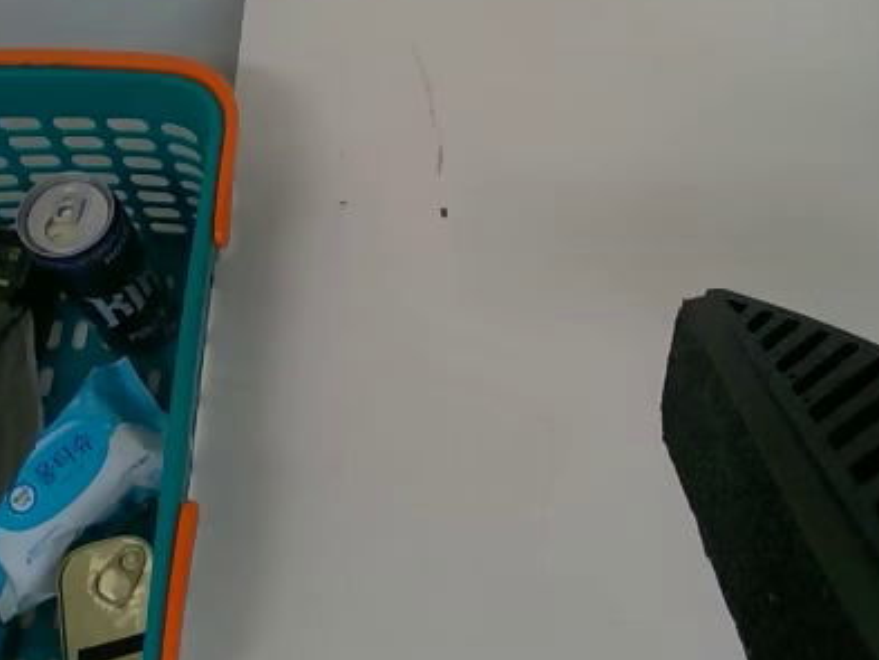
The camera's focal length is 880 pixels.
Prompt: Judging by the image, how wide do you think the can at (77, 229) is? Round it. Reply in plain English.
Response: Around 5 cm, I'd say.

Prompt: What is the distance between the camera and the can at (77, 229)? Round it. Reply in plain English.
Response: About 48 cm.

